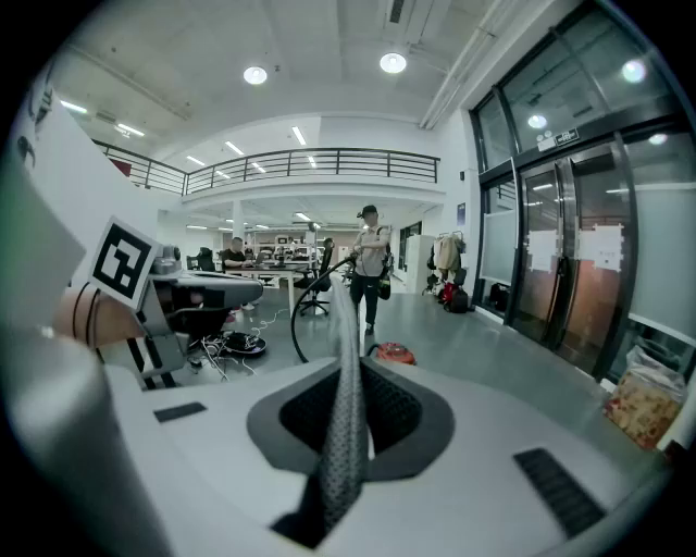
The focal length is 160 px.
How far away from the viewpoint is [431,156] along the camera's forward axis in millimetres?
3855

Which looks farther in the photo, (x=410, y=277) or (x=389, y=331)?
(x=410, y=277)

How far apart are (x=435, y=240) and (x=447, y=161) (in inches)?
85.94

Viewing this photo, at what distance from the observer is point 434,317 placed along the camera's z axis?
270.3 cm

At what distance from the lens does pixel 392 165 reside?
3.926 m

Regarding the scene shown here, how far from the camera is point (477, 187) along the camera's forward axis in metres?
2.730

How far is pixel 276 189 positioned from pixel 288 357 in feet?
13.537

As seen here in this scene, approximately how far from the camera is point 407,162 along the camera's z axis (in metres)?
3.913

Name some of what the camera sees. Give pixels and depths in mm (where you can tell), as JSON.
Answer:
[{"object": "person", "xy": [372, 261], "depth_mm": 1986}, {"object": "thin grey sheet", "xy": [344, 325]}]

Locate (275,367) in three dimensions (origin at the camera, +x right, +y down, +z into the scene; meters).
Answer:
(-0.738, 0.868, 1.342)

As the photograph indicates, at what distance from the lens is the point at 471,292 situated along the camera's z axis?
3053 mm

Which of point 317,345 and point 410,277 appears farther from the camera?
point 410,277

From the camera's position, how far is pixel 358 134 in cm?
383.2

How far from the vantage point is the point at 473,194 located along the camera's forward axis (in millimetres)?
2757

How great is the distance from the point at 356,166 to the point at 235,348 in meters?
4.662

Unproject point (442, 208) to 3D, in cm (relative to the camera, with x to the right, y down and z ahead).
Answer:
(244.8, -186.3, 403.6)

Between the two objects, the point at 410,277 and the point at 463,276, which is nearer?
the point at 463,276

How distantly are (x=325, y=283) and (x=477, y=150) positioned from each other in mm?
4333
